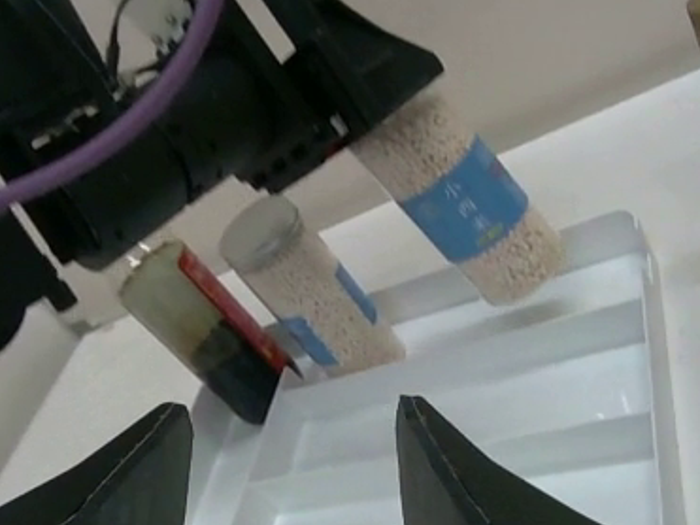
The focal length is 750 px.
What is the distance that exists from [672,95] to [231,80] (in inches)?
16.28

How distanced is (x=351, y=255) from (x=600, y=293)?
0.284 metres

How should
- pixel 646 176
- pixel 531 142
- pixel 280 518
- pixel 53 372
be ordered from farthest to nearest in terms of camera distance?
1. pixel 53 372
2. pixel 531 142
3. pixel 646 176
4. pixel 280 518

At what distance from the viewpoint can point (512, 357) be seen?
1.542 feet

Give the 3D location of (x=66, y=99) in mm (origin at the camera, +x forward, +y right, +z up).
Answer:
(281, -107, 62)

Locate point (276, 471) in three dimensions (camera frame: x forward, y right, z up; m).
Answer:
(0.512, -0.052, -0.147)

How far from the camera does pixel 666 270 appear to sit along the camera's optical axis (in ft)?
1.530

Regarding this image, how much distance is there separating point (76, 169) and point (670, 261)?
36.1cm

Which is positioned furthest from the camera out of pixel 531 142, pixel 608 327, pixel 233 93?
pixel 531 142

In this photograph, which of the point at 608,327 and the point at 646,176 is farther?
the point at 646,176

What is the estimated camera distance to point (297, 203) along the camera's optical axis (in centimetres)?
82.5

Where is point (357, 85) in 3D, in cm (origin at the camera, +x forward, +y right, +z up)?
(33.4, 0.3, 7.7)

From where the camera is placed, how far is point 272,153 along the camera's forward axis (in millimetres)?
357

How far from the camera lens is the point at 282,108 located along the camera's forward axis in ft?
1.109

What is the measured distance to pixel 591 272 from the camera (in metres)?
0.500

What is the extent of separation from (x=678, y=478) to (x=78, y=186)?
0.997ft

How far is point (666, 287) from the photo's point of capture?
0.456 metres

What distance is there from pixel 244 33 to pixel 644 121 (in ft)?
1.267

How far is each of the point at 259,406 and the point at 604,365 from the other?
0.265 m

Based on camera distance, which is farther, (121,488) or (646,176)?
(646,176)

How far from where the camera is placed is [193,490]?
562 millimetres

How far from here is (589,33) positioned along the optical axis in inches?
25.30
